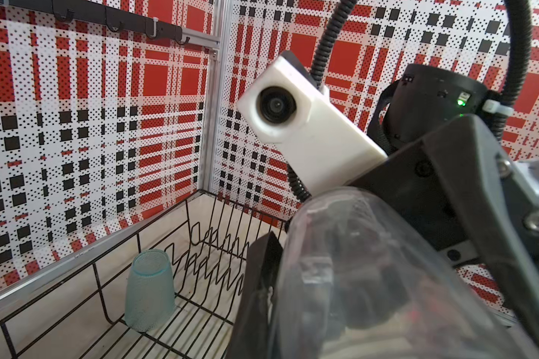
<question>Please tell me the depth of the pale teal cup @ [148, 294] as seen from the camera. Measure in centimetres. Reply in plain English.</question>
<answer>Measured from the camera, the pale teal cup @ [148, 294] is 38.2 cm away.</answer>
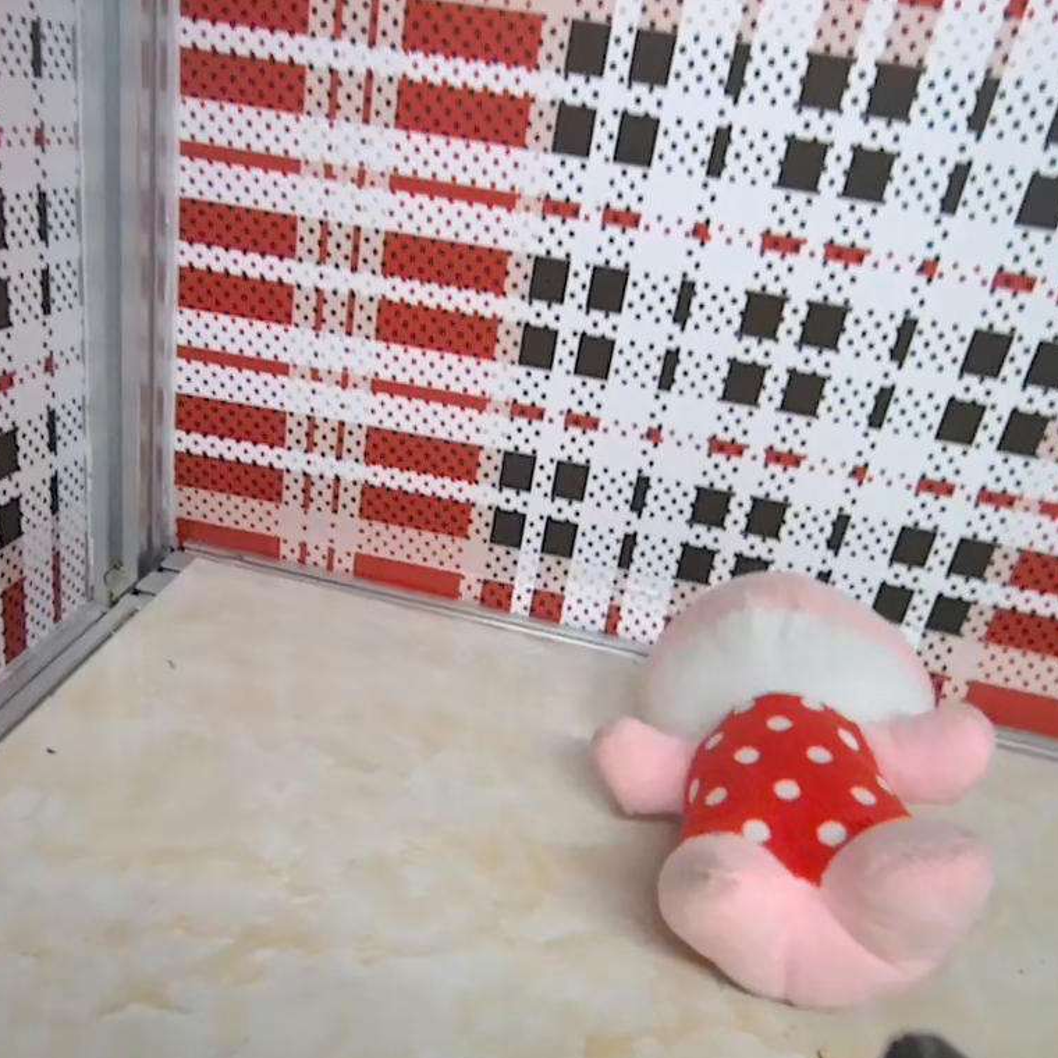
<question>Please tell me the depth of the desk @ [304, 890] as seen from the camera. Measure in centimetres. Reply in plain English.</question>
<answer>Measured from the camera, the desk @ [304, 890] is 32.9 cm away.</answer>
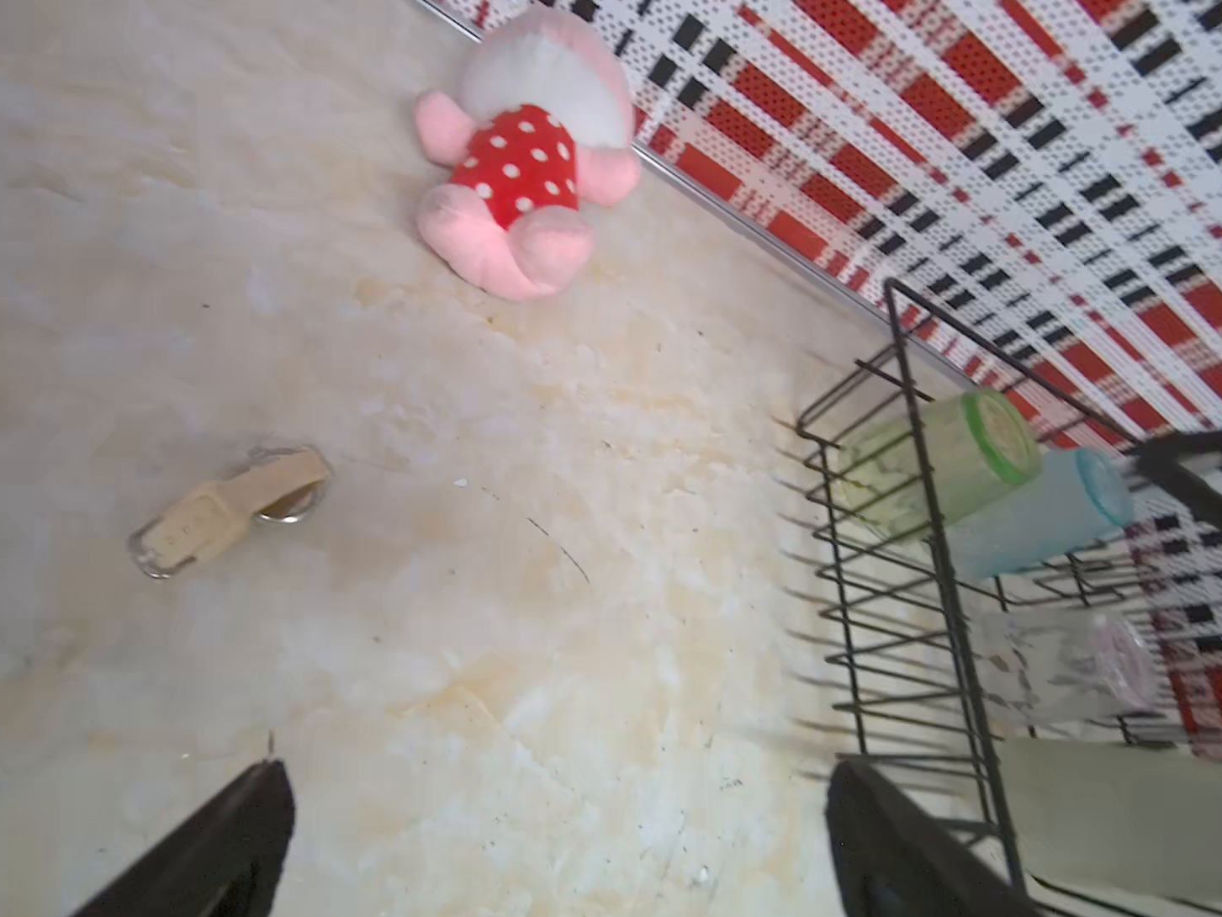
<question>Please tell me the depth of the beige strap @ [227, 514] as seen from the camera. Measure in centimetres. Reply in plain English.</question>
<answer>Measured from the camera, the beige strap @ [227, 514] is 21.2 cm away.</answer>
